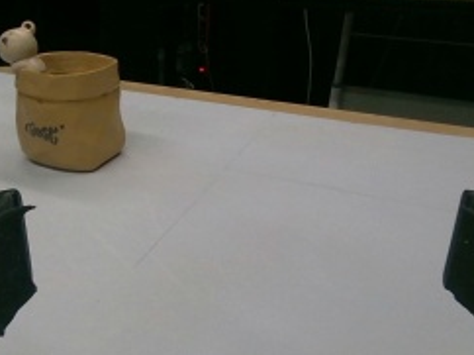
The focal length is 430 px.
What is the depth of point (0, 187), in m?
0.31
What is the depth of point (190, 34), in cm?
199.9
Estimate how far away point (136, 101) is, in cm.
49.0
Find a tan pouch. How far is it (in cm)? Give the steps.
Position in the image: (71, 124)
Endpoints: (16, 110), (118, 110)
Size in the image = 118 - 16 = 102 px
True size ≈ 7.6 cm
Distance = focal length * true size / size in the image = 430 * 7.6 / 102 = 32.0 cm
